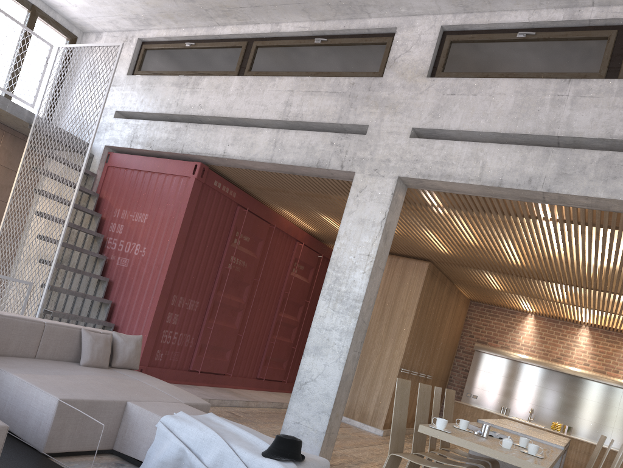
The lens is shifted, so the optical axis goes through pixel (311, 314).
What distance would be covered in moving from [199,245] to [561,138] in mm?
4828

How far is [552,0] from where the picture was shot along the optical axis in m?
5.22

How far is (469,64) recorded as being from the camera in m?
5.74

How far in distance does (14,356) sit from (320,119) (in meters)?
4.19

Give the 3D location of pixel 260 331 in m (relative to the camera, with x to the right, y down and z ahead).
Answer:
(-0.91, 0.30, 9.55)

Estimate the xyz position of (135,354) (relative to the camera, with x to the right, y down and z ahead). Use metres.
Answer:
(-1.81, 0.41, 5.48)

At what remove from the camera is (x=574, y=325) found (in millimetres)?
11909

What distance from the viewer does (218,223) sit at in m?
7.93

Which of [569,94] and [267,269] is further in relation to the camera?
[267,269]

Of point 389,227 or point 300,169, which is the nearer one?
point 389,227

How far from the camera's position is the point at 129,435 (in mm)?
4108

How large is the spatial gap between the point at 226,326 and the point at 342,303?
326 centimetres

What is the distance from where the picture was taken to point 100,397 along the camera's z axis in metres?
4.03

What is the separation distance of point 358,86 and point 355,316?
2.72 metres

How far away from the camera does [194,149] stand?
7.25 m

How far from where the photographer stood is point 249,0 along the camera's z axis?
6640mm

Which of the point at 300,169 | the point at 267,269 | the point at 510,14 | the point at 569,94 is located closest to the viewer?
the point at 569,94

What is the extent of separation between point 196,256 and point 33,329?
3.32 metres

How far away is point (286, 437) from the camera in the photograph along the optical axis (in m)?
3.66

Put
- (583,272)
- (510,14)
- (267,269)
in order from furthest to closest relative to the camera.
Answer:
(267,269) → (583,272) → (510,14)

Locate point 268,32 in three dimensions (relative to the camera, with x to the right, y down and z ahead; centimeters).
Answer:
(-56, -369, 700)

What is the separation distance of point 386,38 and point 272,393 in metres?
6.30
